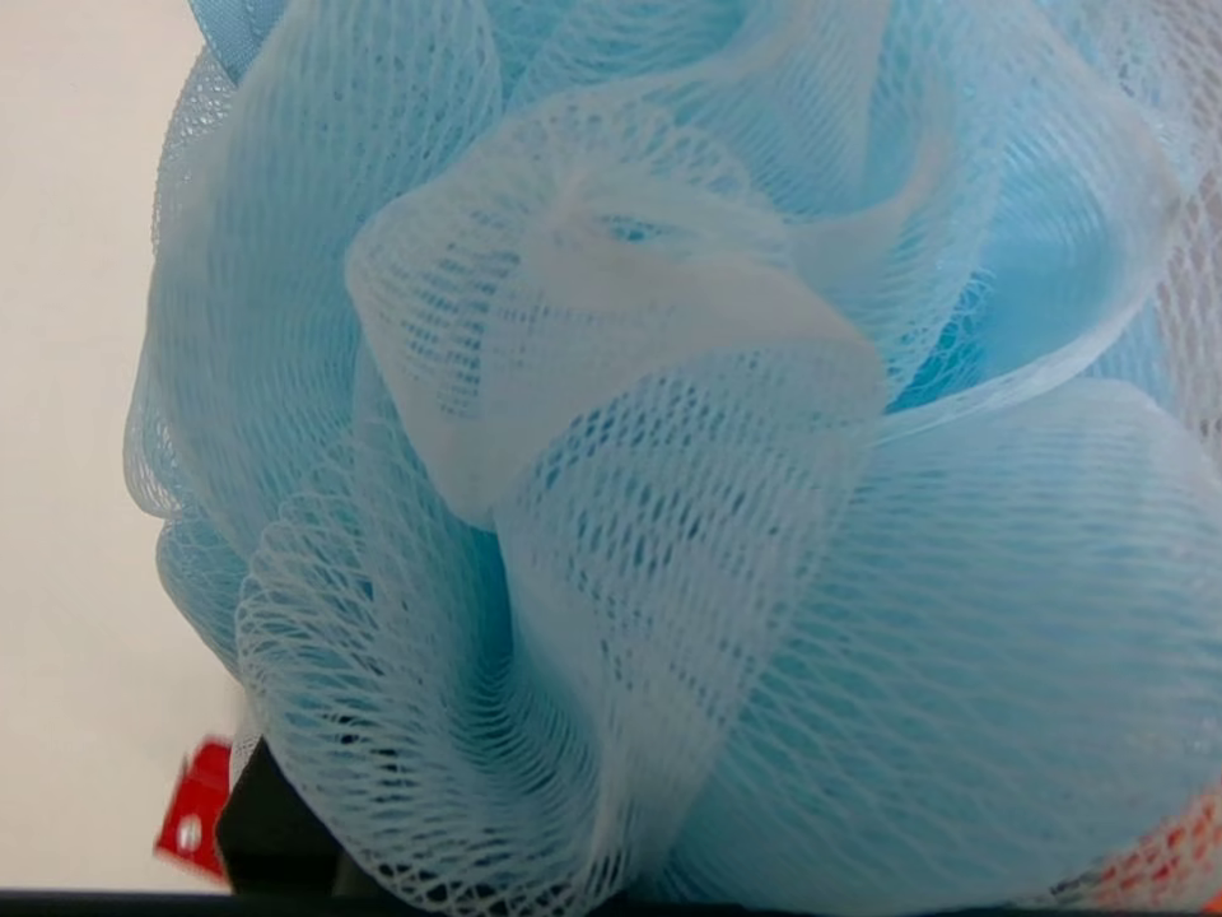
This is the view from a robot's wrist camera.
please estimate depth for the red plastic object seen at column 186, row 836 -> 0.207 m
